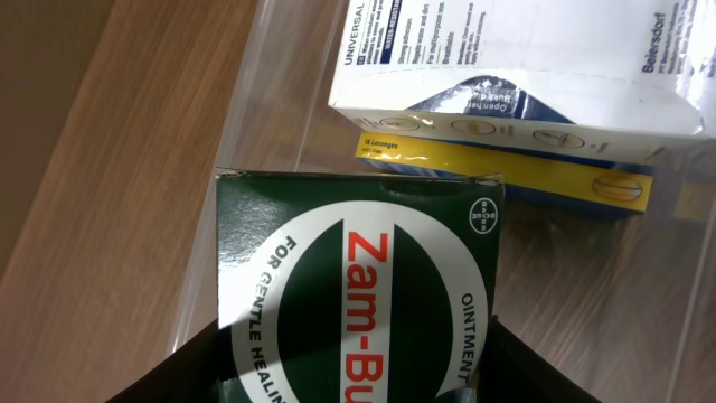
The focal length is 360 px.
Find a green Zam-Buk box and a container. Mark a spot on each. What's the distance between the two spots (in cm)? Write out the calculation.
Green Zam-Buk box: pixel (359, 253), depth: about 7.1 cm
Container: pixel (605, 296), depth: about 14.6 cm
Gap across the image: about 10.4 cm
Depth gap = 14.6 - 7.1 = 7.5 cm
Total distance = sqrt(gap across the image^2 + depth gap^2) = sqrt(10.4^2 + 7.5^2) = 12.8 cm
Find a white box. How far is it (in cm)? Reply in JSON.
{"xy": [567, 77], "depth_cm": 9.4}
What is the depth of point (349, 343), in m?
0.072
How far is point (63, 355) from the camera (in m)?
0.315
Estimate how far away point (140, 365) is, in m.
0.268
